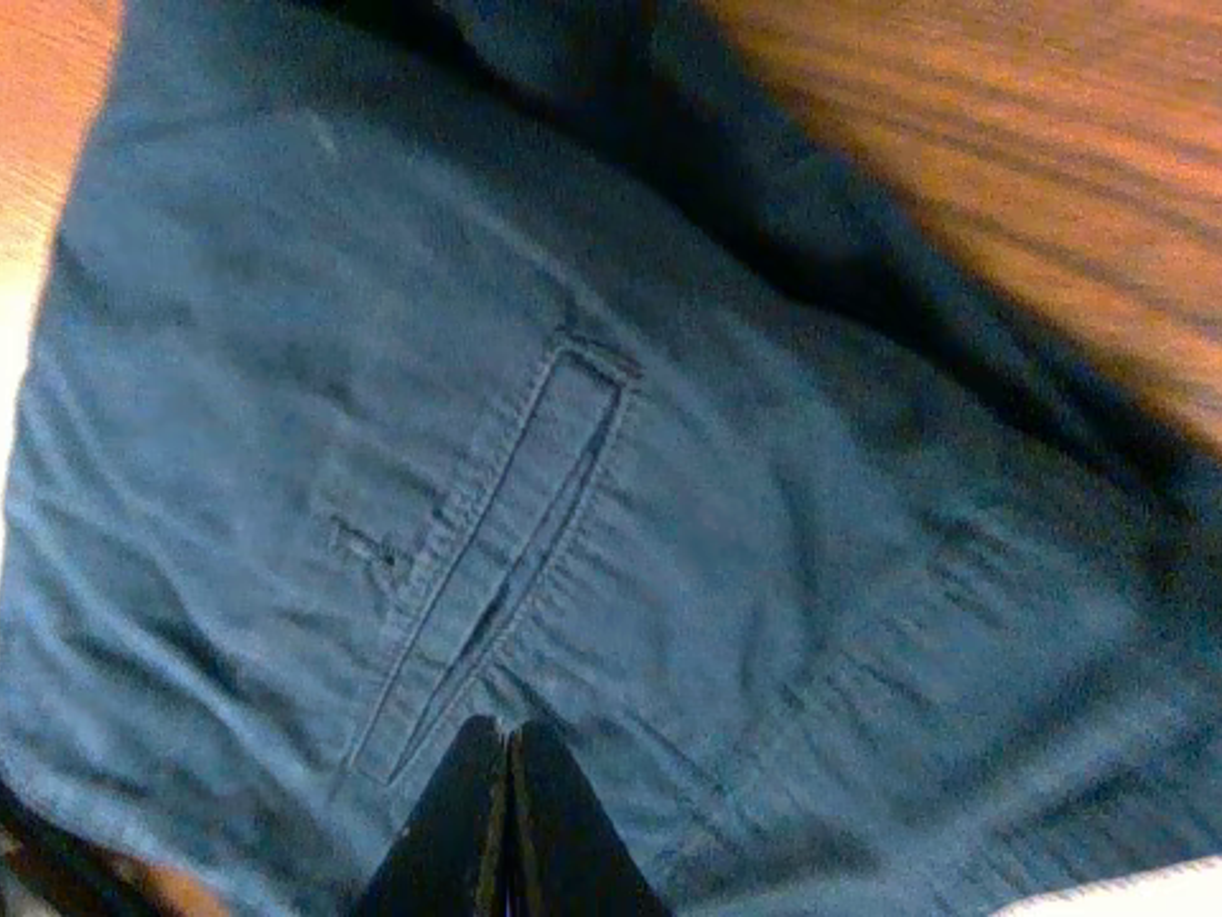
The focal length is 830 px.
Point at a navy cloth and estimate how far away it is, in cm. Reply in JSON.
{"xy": [568, 322], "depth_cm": 15.9}
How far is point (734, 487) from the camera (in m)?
0.15
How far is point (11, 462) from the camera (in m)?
0.26
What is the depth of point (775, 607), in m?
0.15
